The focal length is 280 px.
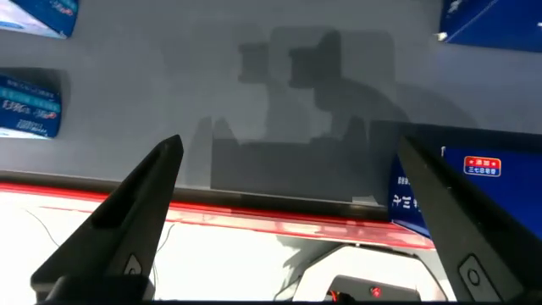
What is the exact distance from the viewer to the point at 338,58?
170 millimetres

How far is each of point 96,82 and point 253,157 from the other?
113 mm

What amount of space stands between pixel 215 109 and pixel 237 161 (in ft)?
0.115

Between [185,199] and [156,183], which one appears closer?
[156,183]

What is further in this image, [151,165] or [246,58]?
[246,58]

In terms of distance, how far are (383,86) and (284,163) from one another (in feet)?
0.249

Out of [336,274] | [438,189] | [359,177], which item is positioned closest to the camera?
[438,189]

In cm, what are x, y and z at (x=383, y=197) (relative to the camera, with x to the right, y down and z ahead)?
(6.6, 2.3, 16.3)

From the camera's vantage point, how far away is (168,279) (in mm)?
1113

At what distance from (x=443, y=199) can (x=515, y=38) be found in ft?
0.403

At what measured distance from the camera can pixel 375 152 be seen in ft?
0.540

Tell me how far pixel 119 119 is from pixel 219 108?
0.064m

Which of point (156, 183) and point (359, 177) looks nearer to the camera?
point (156, 183)

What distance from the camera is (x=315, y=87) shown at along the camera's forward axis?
0.169 m

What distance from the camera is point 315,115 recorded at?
168 millimetres

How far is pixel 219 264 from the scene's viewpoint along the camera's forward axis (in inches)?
42.66

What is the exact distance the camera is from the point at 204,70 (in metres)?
0.174

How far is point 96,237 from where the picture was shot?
7.5 cm

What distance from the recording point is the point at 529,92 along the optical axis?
160mm

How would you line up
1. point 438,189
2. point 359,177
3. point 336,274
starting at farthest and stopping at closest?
point 336,274
point 359,177
point 438,189

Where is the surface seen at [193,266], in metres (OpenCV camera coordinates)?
(-0.307, 0.427, 1.095)

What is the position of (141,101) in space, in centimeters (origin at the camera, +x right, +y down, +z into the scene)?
(-8.2, -3.6, 17.4)

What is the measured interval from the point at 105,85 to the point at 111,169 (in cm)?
5.5
